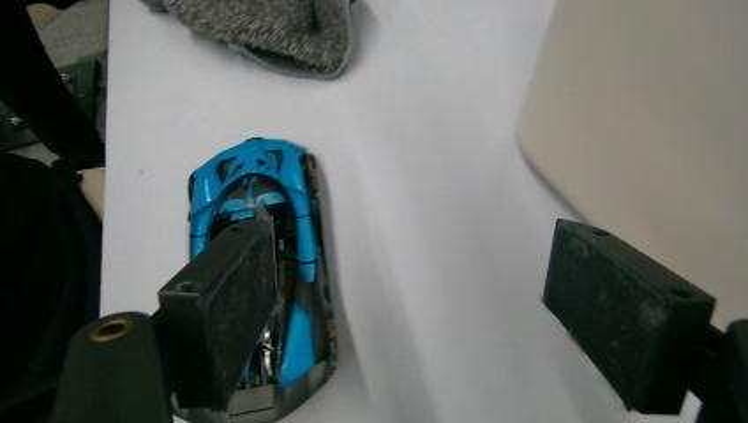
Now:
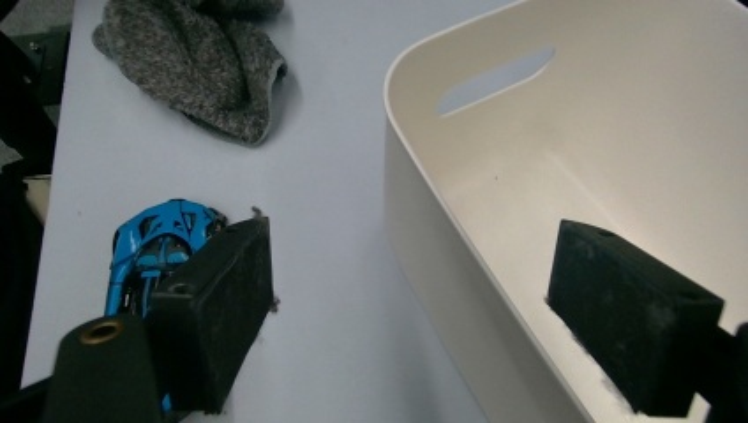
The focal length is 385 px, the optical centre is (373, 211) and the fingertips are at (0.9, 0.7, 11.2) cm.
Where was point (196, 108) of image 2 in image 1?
[264, 34]
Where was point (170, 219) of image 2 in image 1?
[251, 158]
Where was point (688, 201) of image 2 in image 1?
out of view
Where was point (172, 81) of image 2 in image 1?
[232, 9]
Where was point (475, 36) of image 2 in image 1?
out of view
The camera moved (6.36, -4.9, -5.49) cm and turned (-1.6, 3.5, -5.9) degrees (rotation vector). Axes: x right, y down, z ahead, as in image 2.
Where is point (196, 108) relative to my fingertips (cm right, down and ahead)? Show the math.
In image 1: (264, 34)
Lens distortion: small
Without the rotation = (264, 34) rotated by (1.6, -3.5, 5.9) degrees = (257, 6)
Disparity in y = 6 − 108 = -102 px
Pixels from centre = 6 − 211 = -205 px
Depth = (focal length × move down − pixels from centre × move ahead) / disparity = (385 × (-4.9) − (-205) × (-5.49)) / (-102) = (-1886.5 − 1125.45) / (-102) = -3011.95 / (-102) = 29.5 cm
Right of the camera = (x − centre x) × depth / focal length = (196 − 373) × 29.5 / 385 = -13.6 cm
Down from the camera = (y − centre y) × depth / focal length = (108 − 211) × 29.5 / 385 = -7.9 cm
From the fingertips = (right, down, depth) − fingertips = (-13.6, -7.9, 29.5) − (0.9, 0.7, 11.2) = (-14.5, -8.6, 18.3) cm
Would closing now pinch that exact spot? no
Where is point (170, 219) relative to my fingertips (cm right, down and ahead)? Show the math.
In image 1: (251, 158)
Lens distortion: small
Without the rotation = (251, 158) rotated by (1.6, -3.5, 5.9) degrees = (231, 132)
Disparity in y = 132 − 219 = -87 px
Pixels from centre = 132 − 211 = -79 px
Depth = (focal length × move down − pixels from centre × move ahead) / disparity = (385 × (-4.9) − (-79) × (-5.49)) / (-87) = (-1886.5 − 433.71) / (-87) = -2320.21 / (-87) = 26.7 cm
Right of the camera = (x − centre x) × depth / focal length = (170 − 373) × 26.7 / 385 = -14.1 cm
Down from the camera = (y − centre y) × depth / focal length = (219 − 211) × 26.7 / 385 = 0.6 cm
From the fingertips = (right, down, depth) − fingertips = (-14.1, 0.6, 26.7) − (0.9, 0.7, 11.2) = (-15.0, -0.1, 15.5) cm
Would closing now pinch that exact spot? no
